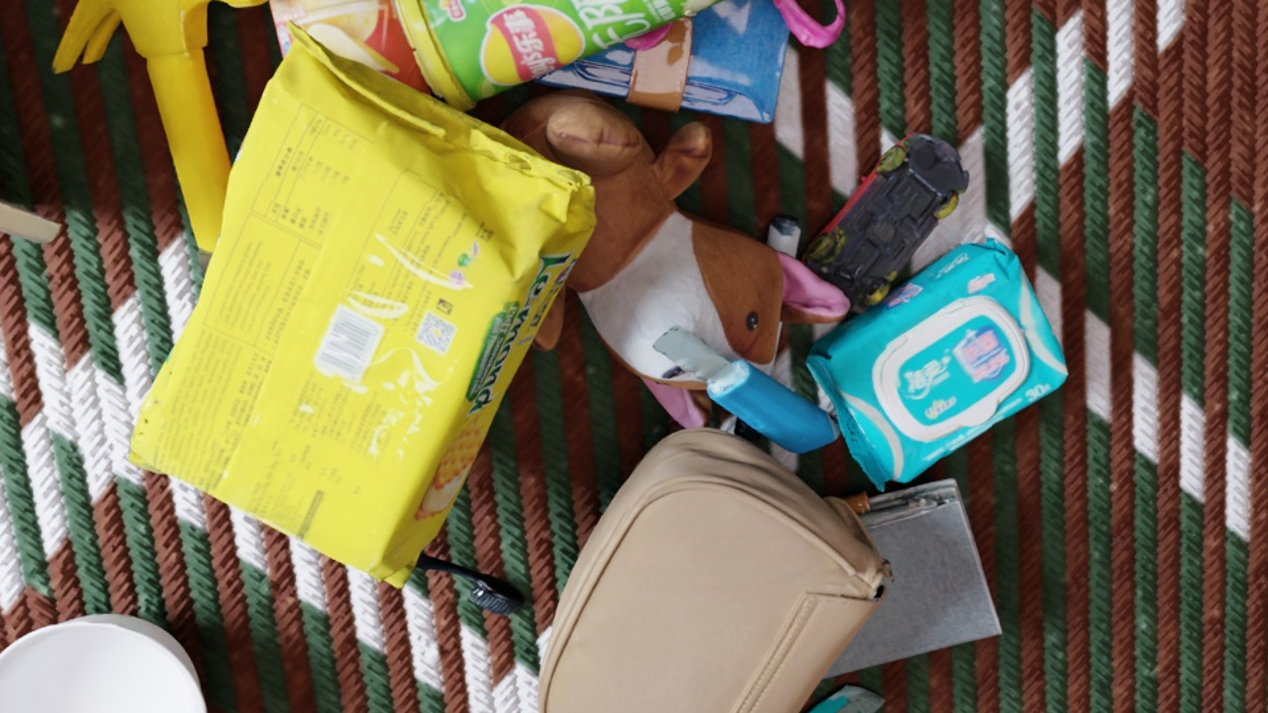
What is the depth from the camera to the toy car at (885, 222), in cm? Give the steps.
Opposite edges: (951, 146), (836, 287)
True size across the view ≈ 10.1 cm
Size in the image = √((951 − 836)² + (287 − 146)²) = 182 px
Focal length ≈ 1210 px
Distance = focal length × true size / size in the image = 1210 × 10.1 / 182 = 67.1 cm
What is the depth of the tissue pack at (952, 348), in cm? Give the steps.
Opposite edges: (837, 422), (1037, 297)
True size across the view ≈ 13.3 cm
Size in the image = √((1037 − 837)² + (422 − 297)²) = 236 px
Distance = focal length × true size / size in the image = 1210 × 13.3 / 236 = 68.2 cm
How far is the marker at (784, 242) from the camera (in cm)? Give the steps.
Opposite edges: (797, 219), (751, 439)
True size across the view ≈ 12.7 cm
Size in the image = √((797 − 751)² + (439 − 219)²) = 225 px
Distance = focal length × true size / size in the image = 1210 × 12.7 / 225 = 68.3 cm
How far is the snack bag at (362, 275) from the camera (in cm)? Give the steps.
Opposite edges: (452, 106), (248, 515)
True size across the view ≈ 21.1 cm
Size in the image = √((452 − 248)² + (515 − 106)²) = 457 px
Distance = focal length × true size / size in the image = 1210 × 21.1 / 457 = 55.9 cm
